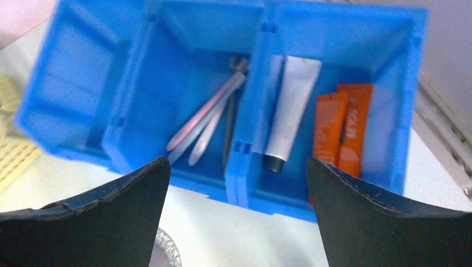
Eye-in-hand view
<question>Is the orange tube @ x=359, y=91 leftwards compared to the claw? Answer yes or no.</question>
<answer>No.</answer>
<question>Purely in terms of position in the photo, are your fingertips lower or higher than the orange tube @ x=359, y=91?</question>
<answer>In the photo, the fingertips appear lower than the orange tube @ x=359, y=91.</answer>
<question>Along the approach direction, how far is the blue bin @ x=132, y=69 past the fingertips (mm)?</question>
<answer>The blue bin @ x=132, y=69 lies ahead of the gripper tips, along the gripper axis, by 162 mm.</answer>
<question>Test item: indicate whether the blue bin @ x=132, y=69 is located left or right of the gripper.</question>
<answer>With the gripper as reference, the blue bin @ x=132, y=69 sits to the left.</answer>
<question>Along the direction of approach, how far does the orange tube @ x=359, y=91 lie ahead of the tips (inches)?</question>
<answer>For the fingertips to be even with the orange tube @ x=359, y=91, the arm must advance 6.3 in.</answer>
